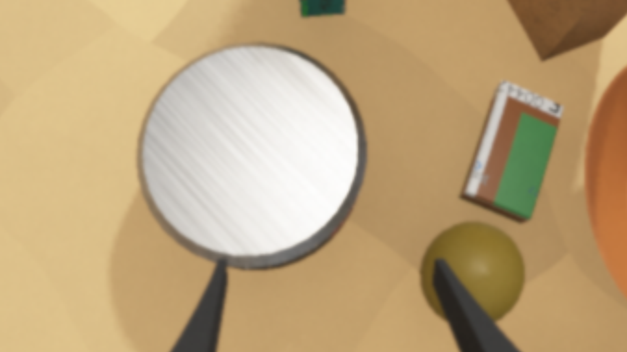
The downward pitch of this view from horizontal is 78 deg.
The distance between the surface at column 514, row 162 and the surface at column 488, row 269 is 2.2 inches.
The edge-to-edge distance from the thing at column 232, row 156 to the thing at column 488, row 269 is 1.2 inches.
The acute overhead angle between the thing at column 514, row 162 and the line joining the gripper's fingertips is 68 deg.
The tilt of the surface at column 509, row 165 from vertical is 90 deg.
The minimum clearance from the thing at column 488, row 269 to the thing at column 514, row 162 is 0.4 inches.
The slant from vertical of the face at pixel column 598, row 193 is 46 deg.
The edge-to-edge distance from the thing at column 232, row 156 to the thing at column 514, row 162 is 1.6 inches.
